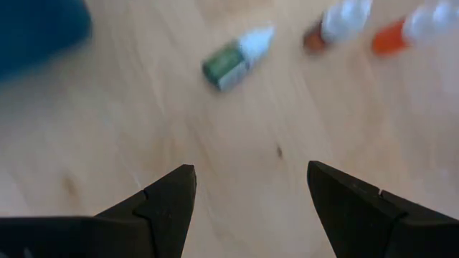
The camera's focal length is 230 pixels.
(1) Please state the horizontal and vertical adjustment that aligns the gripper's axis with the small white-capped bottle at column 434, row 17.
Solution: Move 3.9 in right and 2.7 in up.
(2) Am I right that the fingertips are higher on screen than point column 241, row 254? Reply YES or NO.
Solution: YES.
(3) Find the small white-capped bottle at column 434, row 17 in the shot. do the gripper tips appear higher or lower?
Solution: The gripper tips are lower in the shot.
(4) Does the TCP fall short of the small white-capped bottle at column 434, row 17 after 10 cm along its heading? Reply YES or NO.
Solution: NO
